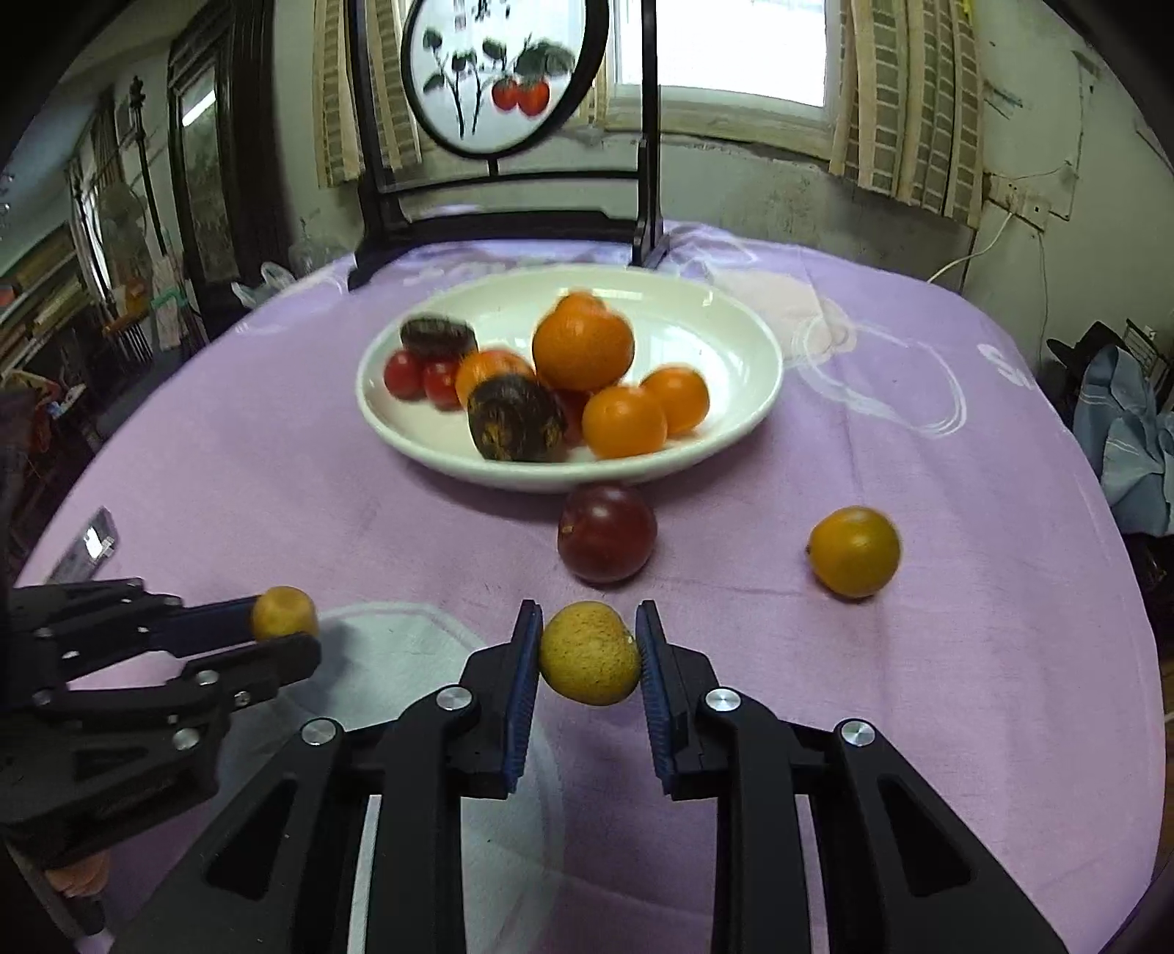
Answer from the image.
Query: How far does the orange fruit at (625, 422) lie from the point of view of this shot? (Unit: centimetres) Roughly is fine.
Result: 19 cm
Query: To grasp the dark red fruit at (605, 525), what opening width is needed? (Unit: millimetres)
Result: 37 mm
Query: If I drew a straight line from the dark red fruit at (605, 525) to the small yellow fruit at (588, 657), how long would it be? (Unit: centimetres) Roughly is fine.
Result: 7 cm
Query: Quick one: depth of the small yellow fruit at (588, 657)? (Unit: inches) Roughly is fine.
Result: 4 in
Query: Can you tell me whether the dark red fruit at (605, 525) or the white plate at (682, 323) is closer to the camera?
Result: the dark red fruit
